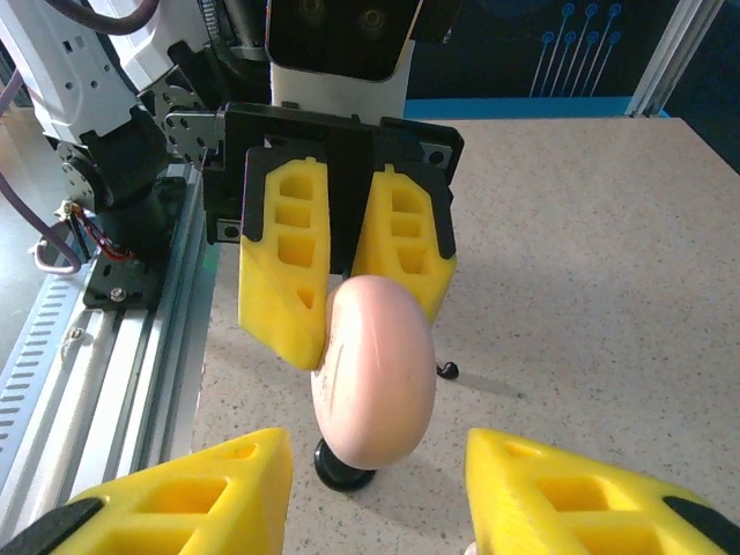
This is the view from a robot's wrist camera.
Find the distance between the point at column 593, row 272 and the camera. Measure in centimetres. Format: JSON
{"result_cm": 50.0}
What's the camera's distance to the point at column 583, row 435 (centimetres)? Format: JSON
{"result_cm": 37.8}
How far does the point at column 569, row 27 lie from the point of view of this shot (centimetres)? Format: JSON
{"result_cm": 69.3}
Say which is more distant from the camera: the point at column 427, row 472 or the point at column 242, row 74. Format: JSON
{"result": "point at column 427, row 472"}
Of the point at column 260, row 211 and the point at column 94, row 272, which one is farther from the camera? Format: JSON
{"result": "point at column 94, row 272"}
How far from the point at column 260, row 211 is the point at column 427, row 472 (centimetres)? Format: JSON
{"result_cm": 28.8}
